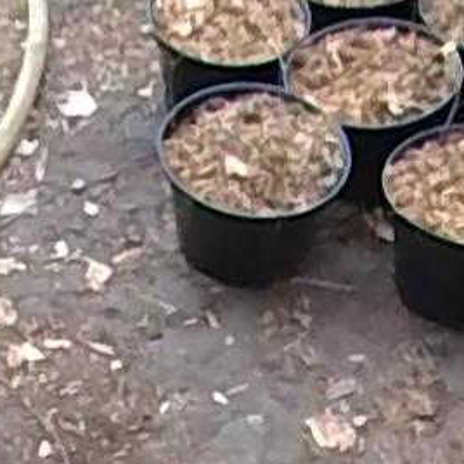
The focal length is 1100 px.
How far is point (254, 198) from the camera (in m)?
0.86
